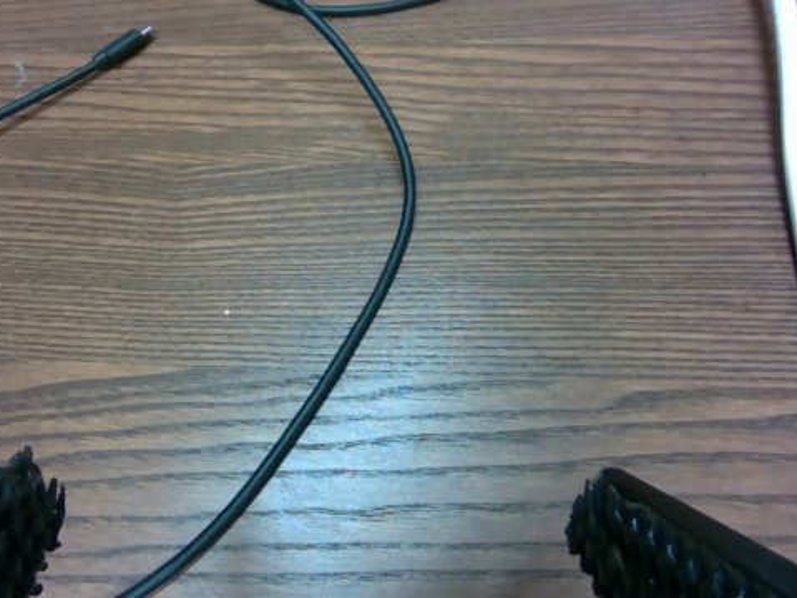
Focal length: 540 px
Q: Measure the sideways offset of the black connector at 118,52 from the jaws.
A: It's 103mm left.
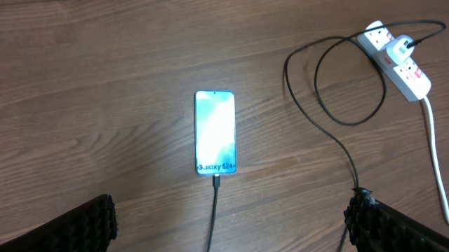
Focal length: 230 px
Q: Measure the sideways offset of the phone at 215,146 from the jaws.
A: It's 18mm left.
